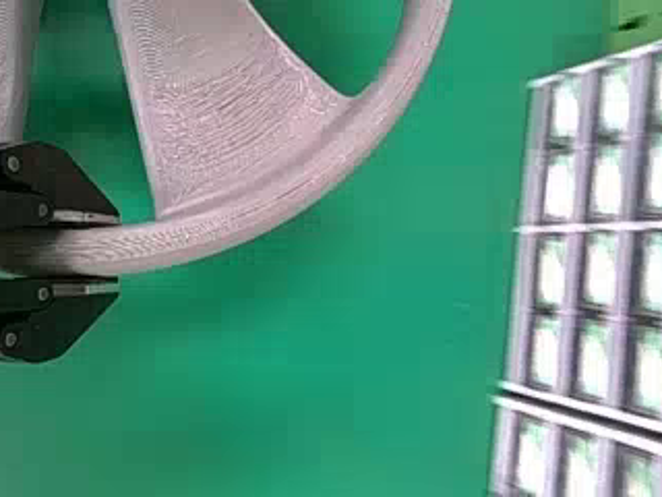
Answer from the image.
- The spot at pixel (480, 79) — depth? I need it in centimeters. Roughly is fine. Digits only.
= 44
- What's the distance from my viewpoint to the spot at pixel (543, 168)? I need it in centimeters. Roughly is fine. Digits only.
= 46
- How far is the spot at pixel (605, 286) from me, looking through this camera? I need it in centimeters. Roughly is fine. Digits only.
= 40
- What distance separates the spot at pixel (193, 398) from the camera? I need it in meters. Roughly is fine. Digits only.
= 0.28
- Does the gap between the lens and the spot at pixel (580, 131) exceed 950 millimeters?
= no
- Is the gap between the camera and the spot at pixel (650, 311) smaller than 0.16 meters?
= no
